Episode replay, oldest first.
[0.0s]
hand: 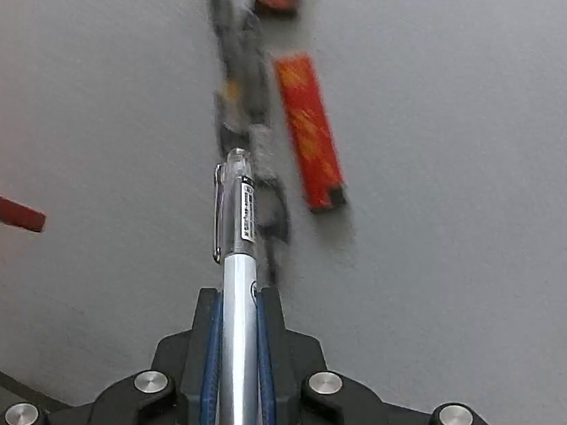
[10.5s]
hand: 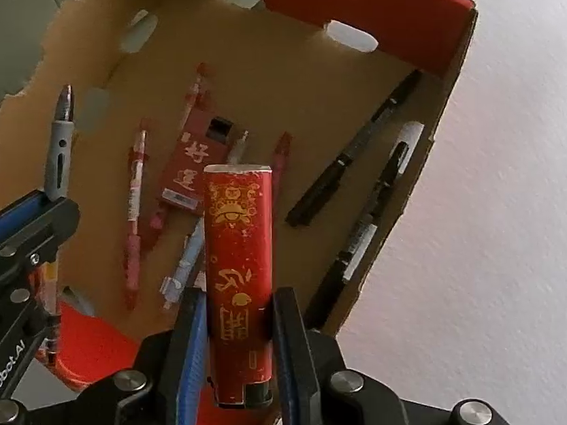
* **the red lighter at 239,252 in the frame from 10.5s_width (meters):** 0.02
